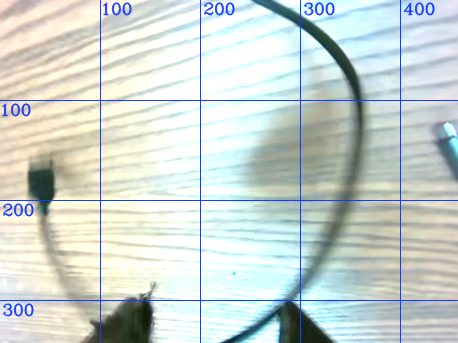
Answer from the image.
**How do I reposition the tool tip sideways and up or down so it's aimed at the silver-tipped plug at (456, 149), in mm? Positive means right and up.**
112, 21

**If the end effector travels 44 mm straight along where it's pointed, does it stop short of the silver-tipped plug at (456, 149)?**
yes

